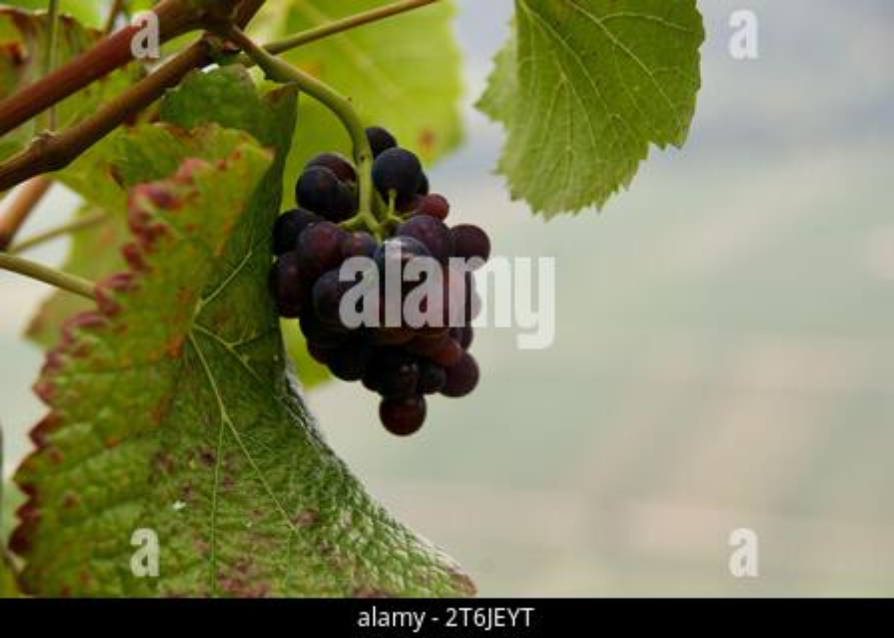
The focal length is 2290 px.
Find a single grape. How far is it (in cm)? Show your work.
Pixel: (288, 288)
Opposite edges: (284, 256), (292, 318)
Apparent span = √((292 − 284)² + (318 − 256)²) = 63 px
Actual span ≈ 1.9 cm
Distance from the camera = focal length × actual span ÷ apparent span = 2290 × 1.9 ÷ 63 = 69.1 cm
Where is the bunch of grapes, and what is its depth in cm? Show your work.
Pixel: (406, 240)
Opposite edges: (334, 156), (422, 423)
Apparent span = √((422 − 334)² + (423 − 156)²) = 281 px
Actual span ≈ 8.5 cm
Distance from the camera = focal length × actual span ÷ apparent span = 2290 × 8.5 ÷ 281 = 69.3 cm
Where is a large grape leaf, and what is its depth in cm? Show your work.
Pixel: (200, 419)
Opposite edges: (160, 148), (228, 595)
Apparent span = √((228 − 160)² + (595 − 148)²) = 452 px
Actual span ≈ 12.7 cm
Distance from the camera = focal length × actual span ÷ apparent span = 2290 × 12.7 ÷ 452 = 64.3 cm
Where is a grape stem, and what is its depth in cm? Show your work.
Pixel: (330, 102)
Opposite edges: (236, 26), (380, 234)
Apparent span = √((380 − 236)² + (234 − 26)²) = 253 px
Actual span ≈ 7.8 cm
Distance from the camera = focal length × actual span ÷ apparent span = 2290 × 7.8 ÷ 253 = 70.6 cm
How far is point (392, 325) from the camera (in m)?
0.67
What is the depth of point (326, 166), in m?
0.71
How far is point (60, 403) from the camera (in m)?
0.60
